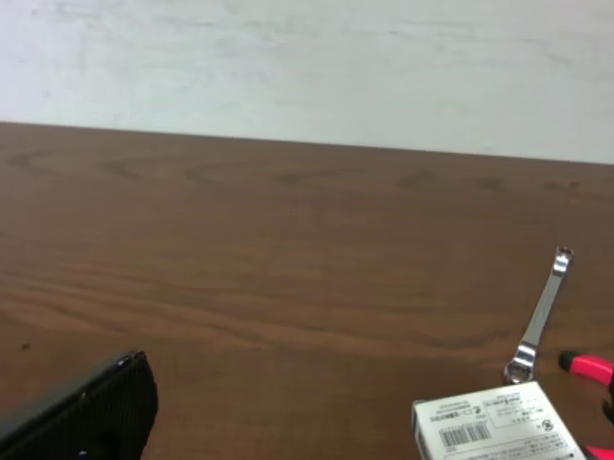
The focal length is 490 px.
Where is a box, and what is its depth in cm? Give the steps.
Pixel: (491, 436)
Edges: (415, 432), (568, 432)
Span in pixels = 568 − 415 = 153 px
Real span ≈ 8.0 cm
Distance = focal length × real span ÷ span in pixels = 490 × 8.0 ÷ 153 = 25.6 cm
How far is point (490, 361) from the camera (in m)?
0.322
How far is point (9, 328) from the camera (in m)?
0.328
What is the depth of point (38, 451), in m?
0.065
